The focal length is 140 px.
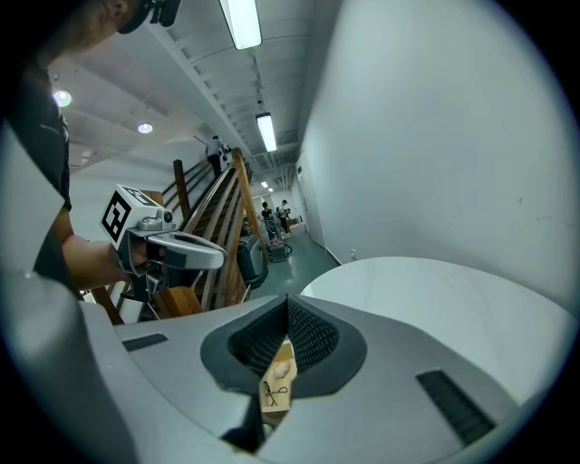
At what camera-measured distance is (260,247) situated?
2244 mm

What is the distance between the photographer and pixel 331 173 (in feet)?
4.835

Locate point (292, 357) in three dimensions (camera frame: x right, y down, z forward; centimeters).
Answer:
(1.0, 48.0, 40.6)

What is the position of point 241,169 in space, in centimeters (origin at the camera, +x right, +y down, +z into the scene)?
(-88.3, -110.2, 232.2)

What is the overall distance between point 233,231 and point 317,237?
1.872 m

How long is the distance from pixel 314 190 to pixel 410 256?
80.70 inches

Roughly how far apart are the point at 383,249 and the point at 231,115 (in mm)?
2499

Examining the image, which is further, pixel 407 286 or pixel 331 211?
pixel 331 211

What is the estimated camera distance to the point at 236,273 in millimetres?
1582

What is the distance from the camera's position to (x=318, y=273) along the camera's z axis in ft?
6.466

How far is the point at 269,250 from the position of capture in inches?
105.75

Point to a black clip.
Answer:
(267, 387)

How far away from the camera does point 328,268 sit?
2.017 metres

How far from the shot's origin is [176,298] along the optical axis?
1.680 feet

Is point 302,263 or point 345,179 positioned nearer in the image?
point 345,179

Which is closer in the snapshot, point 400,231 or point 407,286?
point 407,286

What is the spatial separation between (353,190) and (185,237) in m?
1.193

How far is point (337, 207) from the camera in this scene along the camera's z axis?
5.068ft
